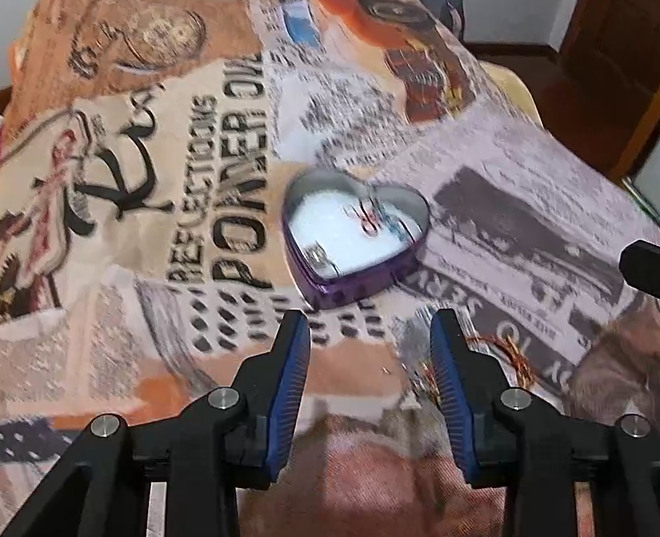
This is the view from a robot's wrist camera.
The distance from the camera to pixel <424, 390> comes out to 21.8 centimeters.
Pixel <431, 458> lies at roughly 18.8 centimeters from the camera.
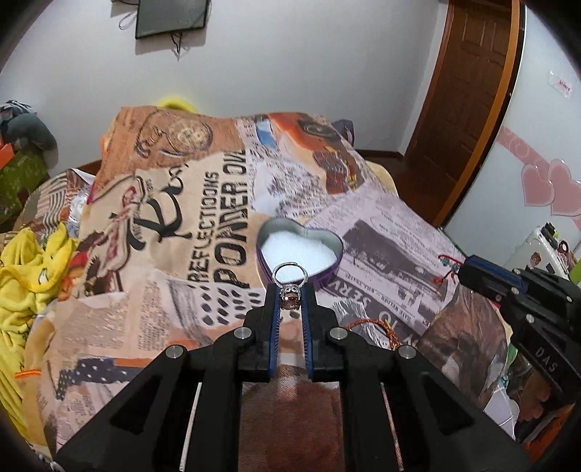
The distance from the camera to pixel <321, 90> comes out to 131.7 centimeters.
Pixel <388, 252> lies at roughly 29.4 centimeters from the camera.
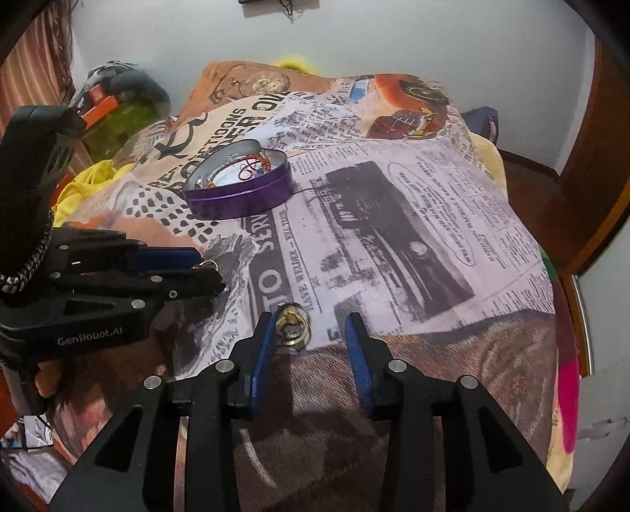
The distance from the camera to pixel <341, 318> comes out to 13.1 centimeters.
Pixel <212, 60> lies at roughly 102.0 centimeters from the camera.
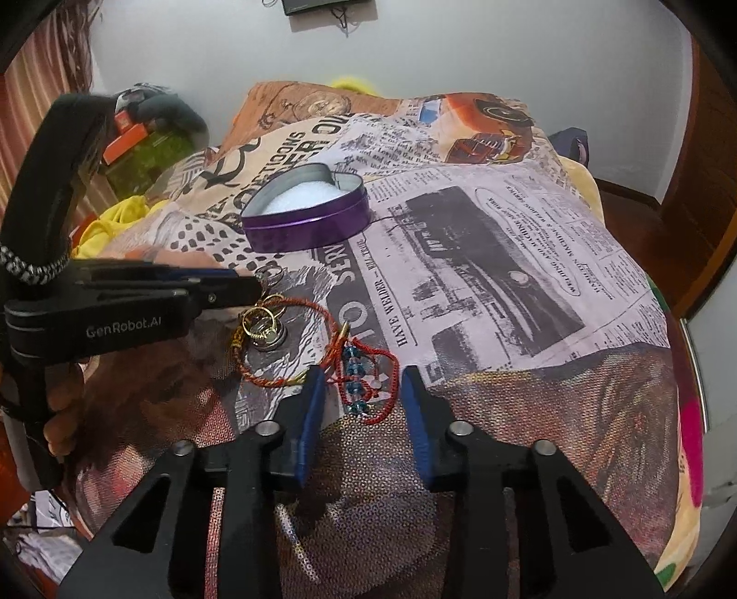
The distance from the camera to pixel <305, 212> comes out to 18.9 centimeters.
Pixel <143, 152> lies at roughly 103.5 centimeters from the camera.
